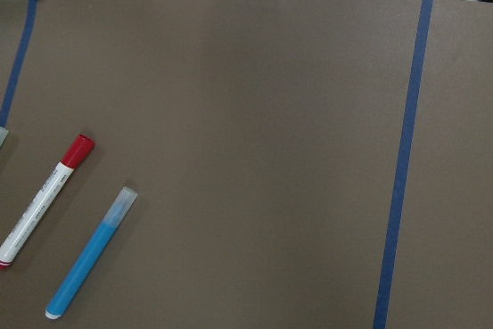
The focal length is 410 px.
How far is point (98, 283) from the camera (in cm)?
38.1
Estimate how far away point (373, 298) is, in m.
0.352
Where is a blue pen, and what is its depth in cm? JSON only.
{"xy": [113, 217], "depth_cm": 38.1}
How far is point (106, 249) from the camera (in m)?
0.386
